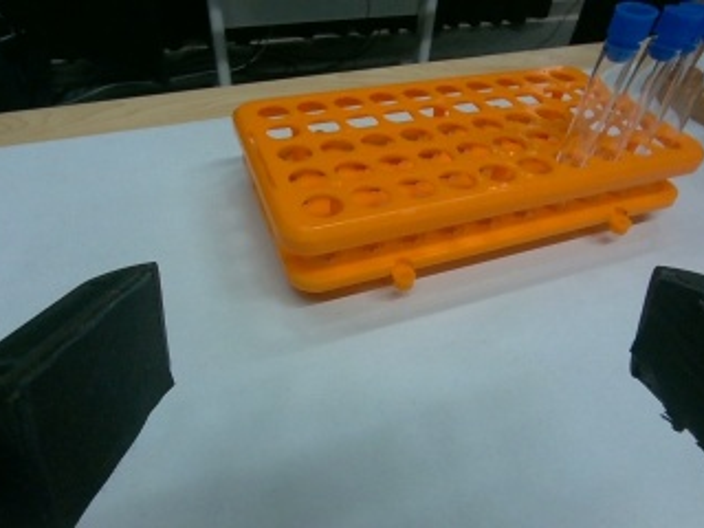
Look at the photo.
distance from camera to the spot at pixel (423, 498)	17 cm
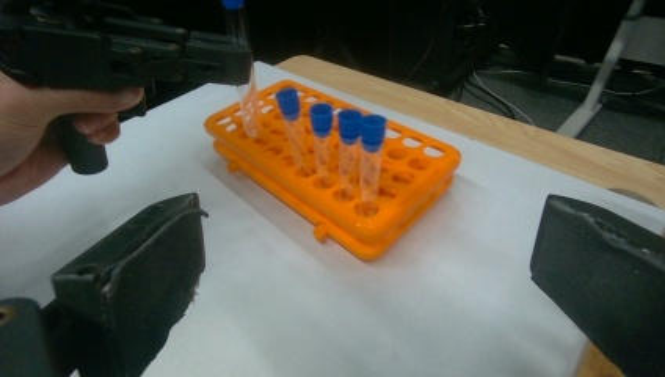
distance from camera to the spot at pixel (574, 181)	32 cm
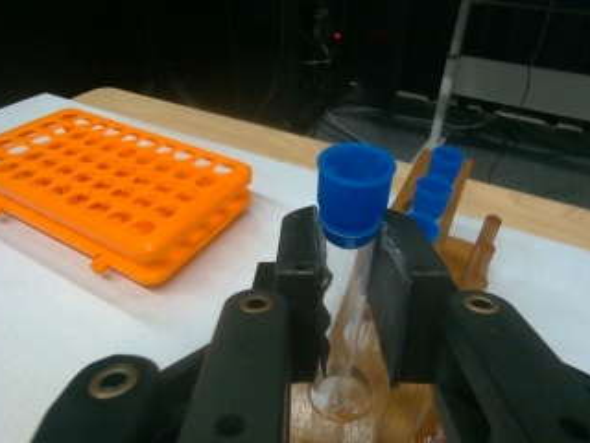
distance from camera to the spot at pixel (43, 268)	31 cm
